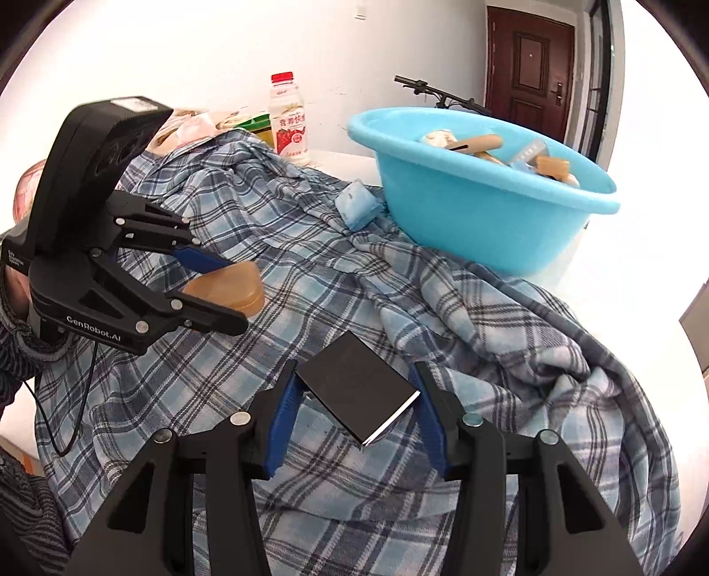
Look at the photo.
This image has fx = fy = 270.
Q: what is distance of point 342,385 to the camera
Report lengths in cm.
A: 10.2 cm
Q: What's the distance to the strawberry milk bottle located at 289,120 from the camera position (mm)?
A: 398 mm
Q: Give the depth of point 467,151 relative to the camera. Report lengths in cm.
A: 26.7 cm
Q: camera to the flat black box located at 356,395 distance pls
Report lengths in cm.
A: 9.8 cm
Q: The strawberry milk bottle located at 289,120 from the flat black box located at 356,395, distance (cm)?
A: 47.3 cm
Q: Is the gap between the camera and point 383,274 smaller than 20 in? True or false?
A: true
